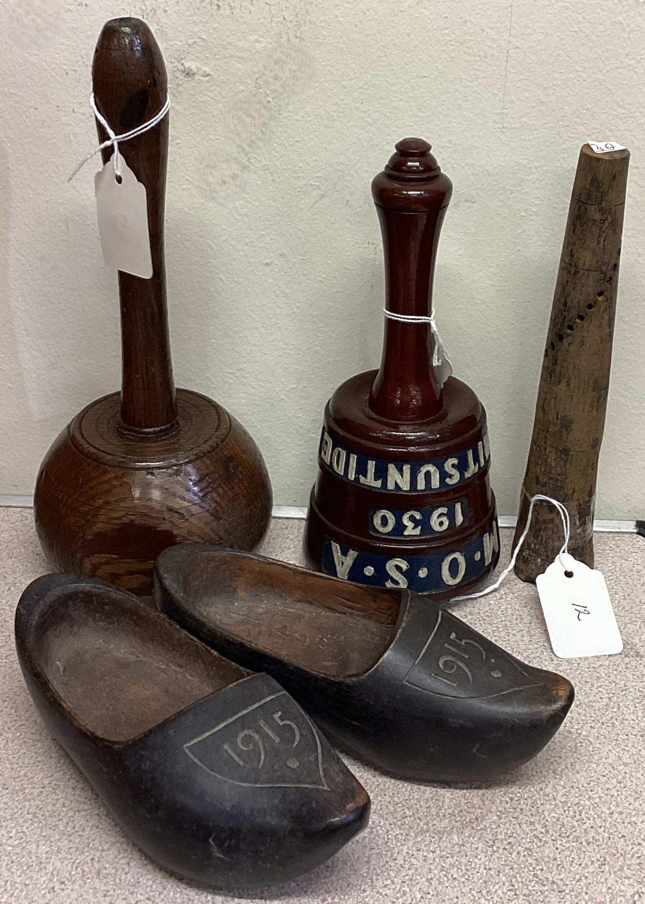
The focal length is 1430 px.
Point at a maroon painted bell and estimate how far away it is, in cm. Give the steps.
Location: (406, 424)
Endpoints: (403, 587), (410, 138)
Apparent size = √((410 - 403)² + (587 - 138)²) = 449 px
Real size ≈ 20.9 cm
Distance = focal length · real size / apparent size = 1430 · 20.9 / 449 = 66.6 cm
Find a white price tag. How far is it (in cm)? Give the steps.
Location: (123, 220)
Endpoints: (111, 156), (134, 275)
Apparent size = √((134 - 111)² + (275 - 156)²) = 121 px
Real size ≈ 5.3 cm
Distance = focal length · real size / apparent size = 1430 · 5.3 / 121 = 62.6 cm
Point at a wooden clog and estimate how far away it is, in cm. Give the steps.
Location: (368, 662)
Endpoints: (155, 565), (546, 742)
Apparent size = √((546 - 155)² + (742 - 565)²) = 429 px
Real size ≈ 17.8 cm
Distance = focal length · real size / apparent size = 1430 · 17.8 / 429 = 59.3 cm
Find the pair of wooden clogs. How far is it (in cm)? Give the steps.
Location: (264, 707)
Endpoints: (29, 689), (558, 720)
Apparent size = √((558 - 29)² + (720 - 689)²) = 530 px
Real size ≈ 21.6 cm
Distance = focal length · real size / apparent size = 1430 · 21.6 / 530 = 58.3 cm
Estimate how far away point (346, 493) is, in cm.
67.1
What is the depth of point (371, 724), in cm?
57.9
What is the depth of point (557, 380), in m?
0.679
